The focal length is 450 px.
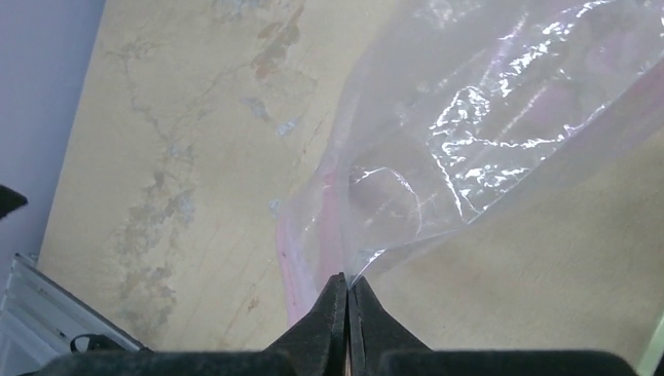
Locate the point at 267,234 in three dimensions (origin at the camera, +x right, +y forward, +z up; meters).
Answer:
(-0.055, 0.389, -0.041)

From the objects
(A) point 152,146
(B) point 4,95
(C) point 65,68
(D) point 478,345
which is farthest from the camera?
(C) point 65,68

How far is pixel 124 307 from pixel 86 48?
326mm

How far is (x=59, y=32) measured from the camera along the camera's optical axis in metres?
0.55

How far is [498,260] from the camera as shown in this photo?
0.943 ft

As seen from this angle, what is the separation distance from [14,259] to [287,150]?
0.44 meters

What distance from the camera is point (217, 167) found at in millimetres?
430

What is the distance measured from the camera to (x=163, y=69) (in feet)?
1.60

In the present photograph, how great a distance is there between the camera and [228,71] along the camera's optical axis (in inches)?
17.27

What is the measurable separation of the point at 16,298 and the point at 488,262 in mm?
591

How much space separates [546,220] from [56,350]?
547 millimetres

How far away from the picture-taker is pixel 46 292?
1.801ft

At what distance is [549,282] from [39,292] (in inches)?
22.76

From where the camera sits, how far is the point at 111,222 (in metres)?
0.50

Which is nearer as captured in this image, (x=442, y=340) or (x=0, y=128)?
(x=442, y=340)

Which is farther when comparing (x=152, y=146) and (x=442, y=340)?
(x=152, y=146)

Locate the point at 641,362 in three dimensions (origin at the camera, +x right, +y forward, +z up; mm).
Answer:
(173, 234, -97)

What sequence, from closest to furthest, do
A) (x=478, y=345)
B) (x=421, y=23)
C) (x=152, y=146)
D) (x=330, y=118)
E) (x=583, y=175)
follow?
(x=583, y=175) < (x=478, y=345) < (x=421, y=23) < (x=330, y=118) < (x=152, y=146)

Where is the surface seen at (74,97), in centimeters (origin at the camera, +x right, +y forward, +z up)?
(-32.1, 57.7, 11.3)

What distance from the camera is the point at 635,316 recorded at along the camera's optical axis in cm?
24.4

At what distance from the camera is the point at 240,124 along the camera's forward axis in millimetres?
421

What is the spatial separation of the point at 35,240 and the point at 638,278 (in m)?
0.66

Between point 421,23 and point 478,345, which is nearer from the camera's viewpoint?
point 478,345
